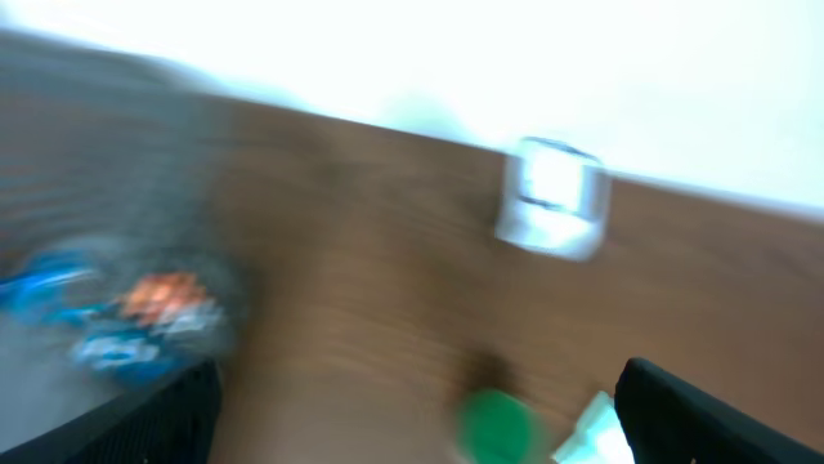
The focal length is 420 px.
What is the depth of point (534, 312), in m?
0.50
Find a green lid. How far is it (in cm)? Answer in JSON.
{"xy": [498, 433], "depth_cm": 36.3}
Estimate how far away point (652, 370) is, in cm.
8.3
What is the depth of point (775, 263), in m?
0.56
